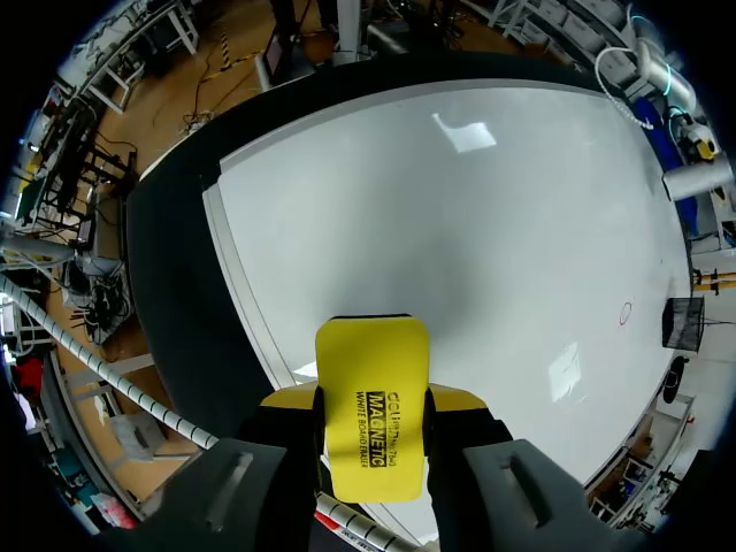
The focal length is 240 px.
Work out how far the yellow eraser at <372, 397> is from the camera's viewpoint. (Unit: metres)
0.090 m
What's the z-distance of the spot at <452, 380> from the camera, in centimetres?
15.9 cm
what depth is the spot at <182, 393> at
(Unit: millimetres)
150 mm
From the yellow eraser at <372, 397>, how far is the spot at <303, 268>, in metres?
0.101 m
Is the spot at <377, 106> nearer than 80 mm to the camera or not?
no
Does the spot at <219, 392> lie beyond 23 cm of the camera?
no
